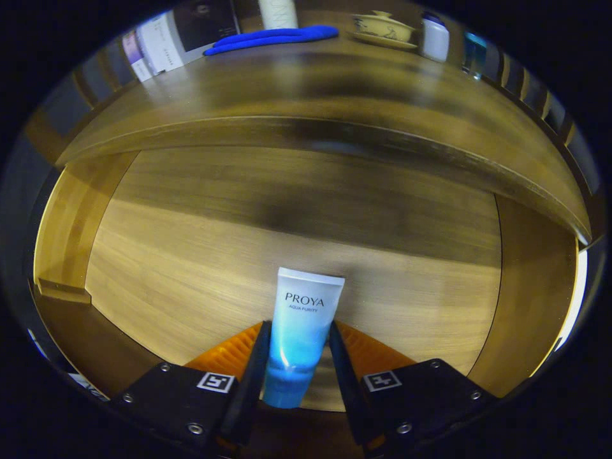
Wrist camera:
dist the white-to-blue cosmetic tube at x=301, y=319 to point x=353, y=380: 0.05m
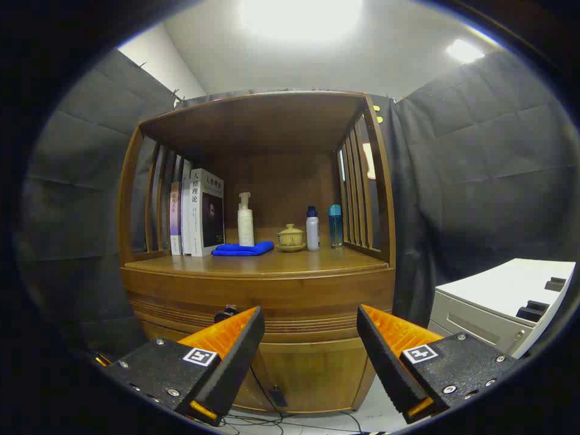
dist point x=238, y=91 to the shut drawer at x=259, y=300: 1.71m
